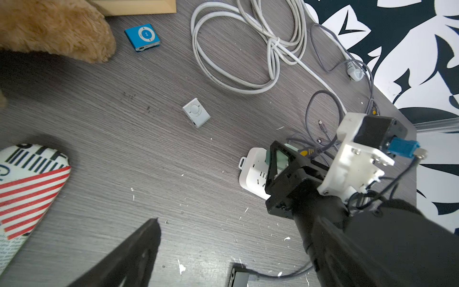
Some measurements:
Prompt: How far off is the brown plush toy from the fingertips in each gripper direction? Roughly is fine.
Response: 187 mm left / 109 mm up / 136 mm forward

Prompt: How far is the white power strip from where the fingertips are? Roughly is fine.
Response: 176 mm

